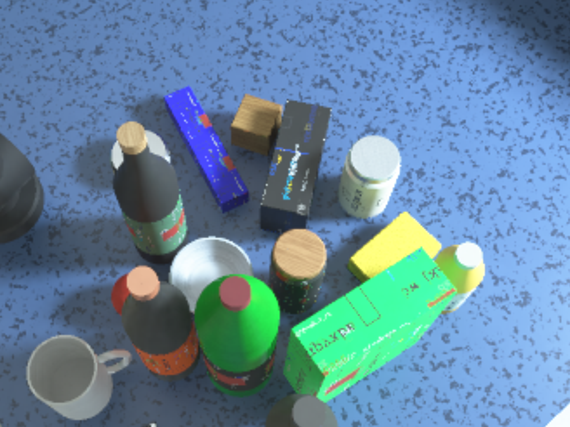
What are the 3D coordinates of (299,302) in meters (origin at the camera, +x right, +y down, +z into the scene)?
(0.017, 0.114, 0.993)

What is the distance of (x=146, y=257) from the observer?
105.0cm

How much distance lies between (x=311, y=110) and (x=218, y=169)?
153 millimetres

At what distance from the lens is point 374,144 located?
1010 millimetres

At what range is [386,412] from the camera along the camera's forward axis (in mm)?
1000

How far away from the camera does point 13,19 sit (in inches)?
47.93

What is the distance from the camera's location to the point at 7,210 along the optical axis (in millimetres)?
1047

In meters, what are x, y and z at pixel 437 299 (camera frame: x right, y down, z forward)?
(0.156, 0.090, 0.827)

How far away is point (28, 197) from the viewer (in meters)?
1.059

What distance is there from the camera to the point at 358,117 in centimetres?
116.9

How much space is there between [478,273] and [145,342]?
0.406 metres

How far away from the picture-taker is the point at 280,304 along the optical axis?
1.017 m
